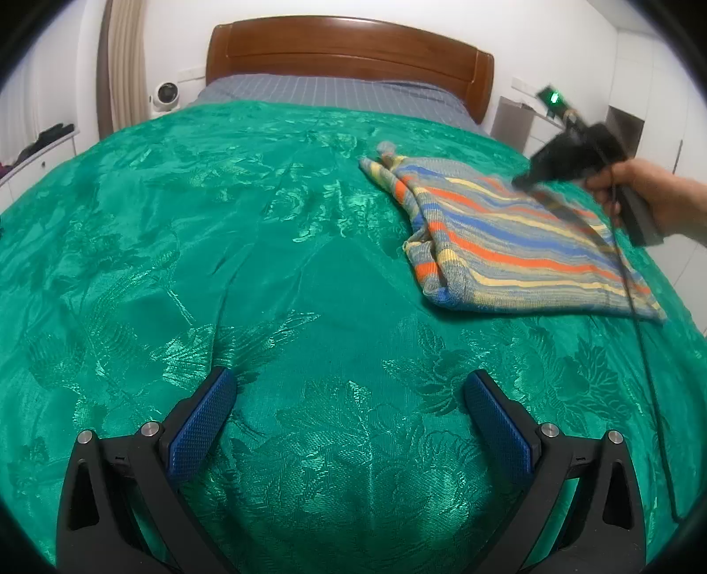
Please compare the green bedspread near (265, 247) and the white fan near (166, 95) and say which is nearer to the camera.
the green bedspread
Is the folded striped knit garment near (508, 247) less than 10 in out from the lens? (yes/no)
yes
Is the spot at pixel (319, 394) further back in the scene than the spot at pixel (303, 111)? (yes/no)
no
Estimate the depth separation of the spot at pixel (140, 206) relative to the spot at pixel (212, 463). (Unit: inches) Roughly is fine.
4 in
Depth-wise, which is further back, the spot at pixel (549, 361) or the spot at pixel (514, 104)?
the spot at pixel (514, 104)
Can you tell how far the spot at pixel (547, 323) is from the camera, in inches? Roughly is fine.
5 in
